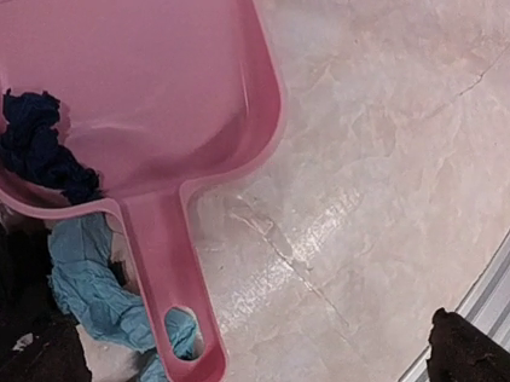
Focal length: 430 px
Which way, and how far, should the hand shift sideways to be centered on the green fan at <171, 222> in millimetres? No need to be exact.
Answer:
I can't tell, because I don't see any green fan.
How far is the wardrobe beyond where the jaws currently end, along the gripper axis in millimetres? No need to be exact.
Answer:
I can't find the wardrobe in this picture.
